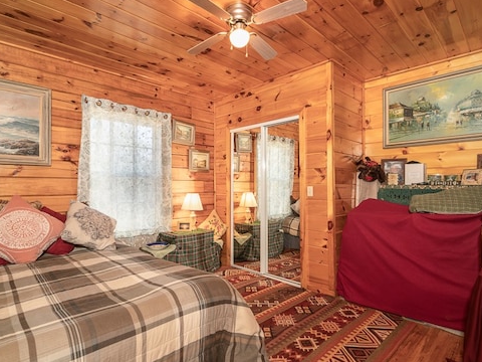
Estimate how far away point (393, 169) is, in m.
3.018
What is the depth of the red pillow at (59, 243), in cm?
208.6
